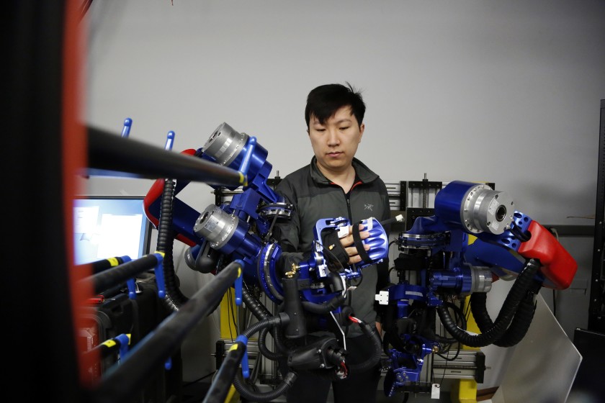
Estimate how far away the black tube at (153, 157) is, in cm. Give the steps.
Endpoints: (86, 138), (241, 185)
True size ~ 11.2 cm
Apparent size = sqrt((241 - 86)**2 + (185 - 138)**2) = 162 px
Focal length ~ 360 px
Depth = focal length * true size / apparent size = 360 * 11.2 / 162 = 24.9 cm
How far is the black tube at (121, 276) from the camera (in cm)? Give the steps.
Endpoints: (90, 286), (162, 255)
True size ~ 11.2 cm
Apparent size = sqrt((162 - 90)**2 + (286 - 255)**2) = 78 px
Depth = focal length * true size / apparent size = 360 * 11.2 / 78 = 51.7 cm
